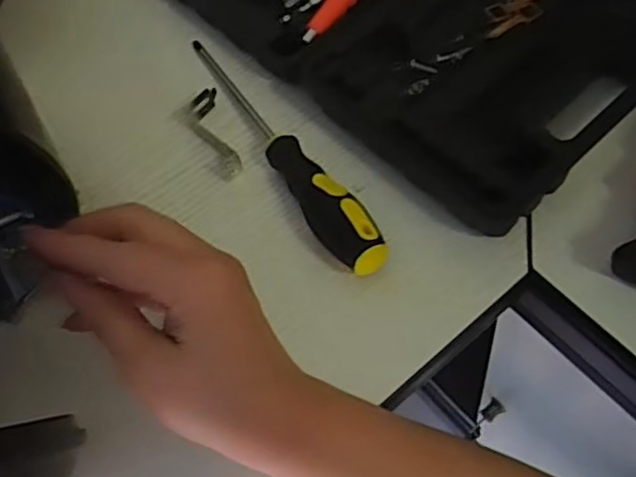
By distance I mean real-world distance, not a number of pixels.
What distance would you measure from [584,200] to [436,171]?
87 millimetres

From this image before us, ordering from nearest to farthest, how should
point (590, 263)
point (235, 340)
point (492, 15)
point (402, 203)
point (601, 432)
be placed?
point (235, 340), point (590, 263), point (402, 203), point (492, 15), point (601, 432)

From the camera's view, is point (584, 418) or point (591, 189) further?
point (584, 418)

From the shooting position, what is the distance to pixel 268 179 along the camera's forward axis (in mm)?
407

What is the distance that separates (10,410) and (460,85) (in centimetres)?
33.0

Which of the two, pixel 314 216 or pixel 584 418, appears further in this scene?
pixel 584 418

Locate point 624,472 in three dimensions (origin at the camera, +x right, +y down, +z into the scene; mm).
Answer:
(260, 197, 511)

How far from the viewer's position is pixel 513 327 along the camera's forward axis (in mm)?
510

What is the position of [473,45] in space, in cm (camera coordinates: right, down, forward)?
(10.3, -12.5, 42.7)

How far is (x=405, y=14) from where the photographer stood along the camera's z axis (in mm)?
425

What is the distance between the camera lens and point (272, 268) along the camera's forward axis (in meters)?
0.383

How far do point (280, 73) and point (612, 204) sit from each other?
229 millimetres

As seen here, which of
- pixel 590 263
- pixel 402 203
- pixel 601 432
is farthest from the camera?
pixel 601 432

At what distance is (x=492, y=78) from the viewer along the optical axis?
40.8 centimetres

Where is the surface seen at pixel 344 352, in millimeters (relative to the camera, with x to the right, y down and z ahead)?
(15, 64, 359)

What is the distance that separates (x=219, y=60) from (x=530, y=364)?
34.4cm

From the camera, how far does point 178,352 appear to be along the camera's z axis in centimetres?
24.7

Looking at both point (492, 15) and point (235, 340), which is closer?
point (235, 340)

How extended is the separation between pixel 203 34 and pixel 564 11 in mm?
246

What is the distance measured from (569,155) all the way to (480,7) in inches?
5.53

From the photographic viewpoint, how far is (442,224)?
0.376 metres

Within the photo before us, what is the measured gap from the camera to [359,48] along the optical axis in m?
0.420

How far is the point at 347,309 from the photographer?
369 mm
